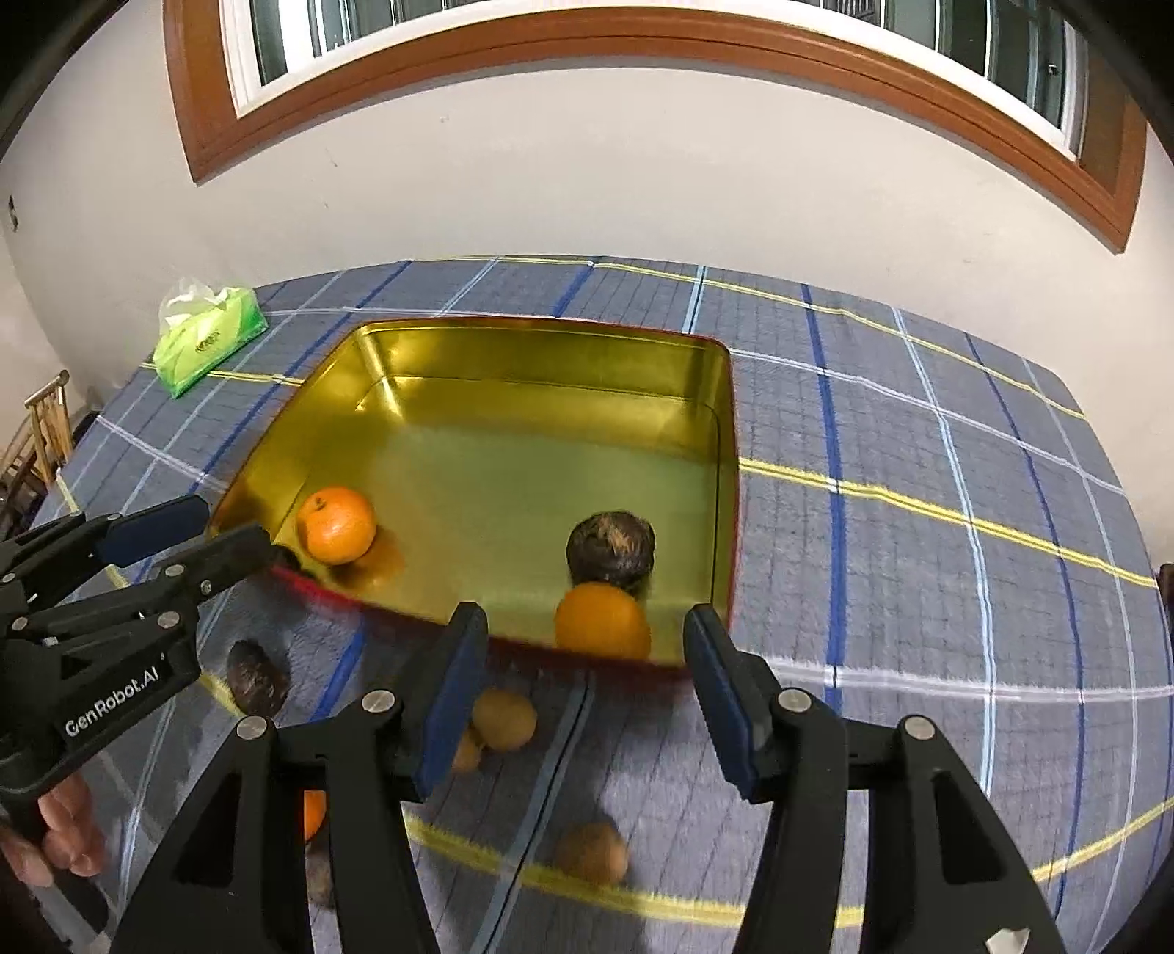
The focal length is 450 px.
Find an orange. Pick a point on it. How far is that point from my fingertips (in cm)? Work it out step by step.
Where the fingertips would meet: at (587, 622), depth ≈ 12.9 cm
Orange: at (596, 617), depth ≈ 15.6 cm
Forward = object depth - fingertip depth = 15.6 - 12.9 = 2.7 cm
Right of the fingertips ≈ 0.4 cm
Down from the fingertips ≈ 0.5 cm
Total distance = sqrt(forward^2 + right^2 + down^2) = sqrt(2.7^2 + 0.4^2 + 0.5^2) = 2.8 cm
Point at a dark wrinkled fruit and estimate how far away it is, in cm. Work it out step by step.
Position in the image: (609, 548)
Edge pixels: (567, 543), (653, 556)
Size in pixels = sqrt((653 - 567)^2 + (556 - 543)^2) = 87 px
Physical size ≈ 3.7 cm
Depth = focal length * physical size / size in pixels = 450 * 3.7 / 87 = 19.1 cm
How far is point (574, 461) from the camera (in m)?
0.244
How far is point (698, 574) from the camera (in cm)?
20.0
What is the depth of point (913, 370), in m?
0.299
